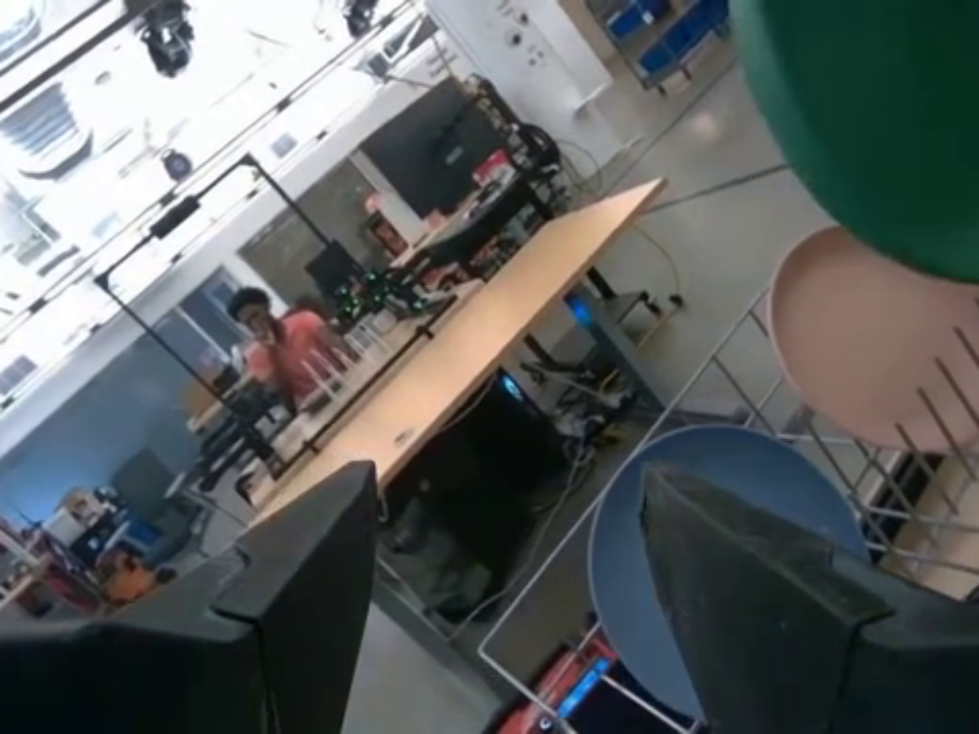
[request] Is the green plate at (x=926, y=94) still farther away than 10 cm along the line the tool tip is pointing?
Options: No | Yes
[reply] Yes
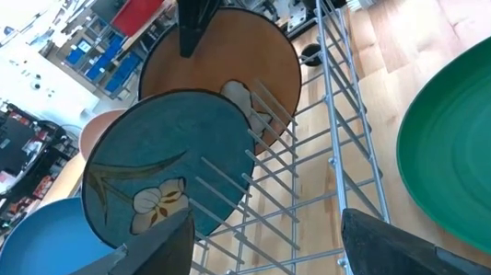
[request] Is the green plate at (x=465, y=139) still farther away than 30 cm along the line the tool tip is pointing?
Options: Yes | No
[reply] No
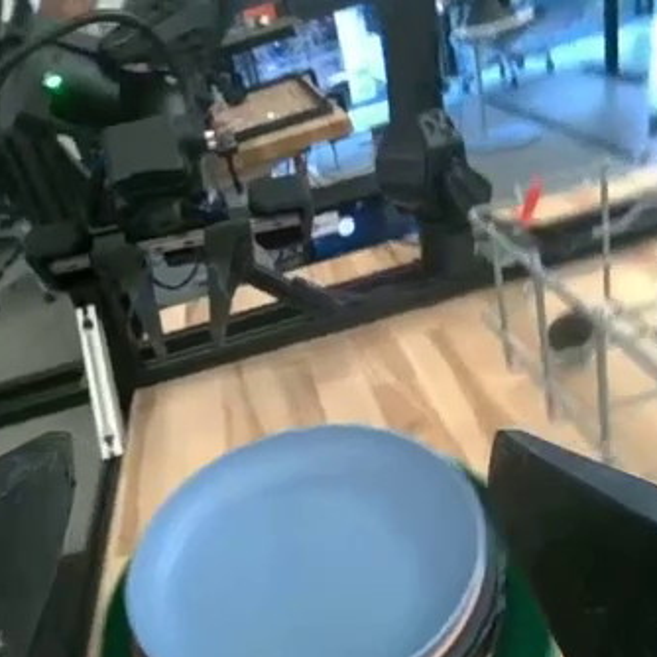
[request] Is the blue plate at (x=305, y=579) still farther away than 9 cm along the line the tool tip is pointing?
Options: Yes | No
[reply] Yes
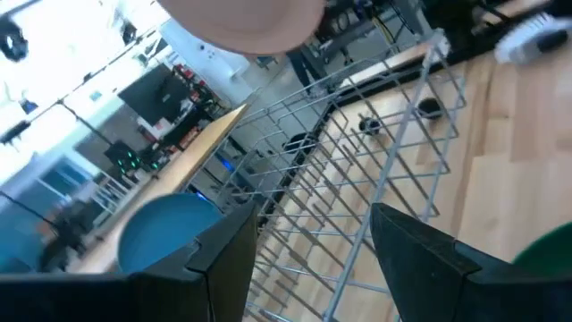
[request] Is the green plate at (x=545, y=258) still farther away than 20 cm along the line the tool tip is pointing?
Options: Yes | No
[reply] No
